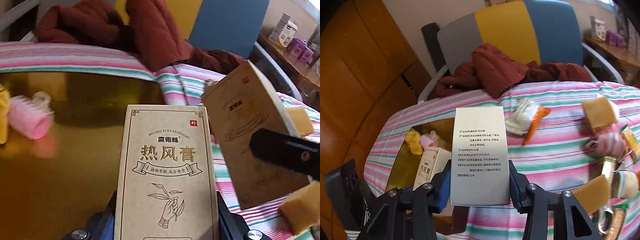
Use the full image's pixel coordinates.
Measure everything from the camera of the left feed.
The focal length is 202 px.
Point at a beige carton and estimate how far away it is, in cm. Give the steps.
Location: (168, 182)
Edge pixels: (117, 187), (215, 187)
Apparent size = 215 - 117 = 98 px
Real size: about 5.2 cm
Depth = focal length * real size / apparent size = 202 * 5.2 / 98 = 10.7 cm
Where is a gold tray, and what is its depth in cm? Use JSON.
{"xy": [7, 208], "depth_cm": 15.1}
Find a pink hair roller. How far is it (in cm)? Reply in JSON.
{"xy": [29, 120], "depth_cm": 19.2}
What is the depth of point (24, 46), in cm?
32.4
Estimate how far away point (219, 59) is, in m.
0.53
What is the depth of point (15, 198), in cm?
16.1
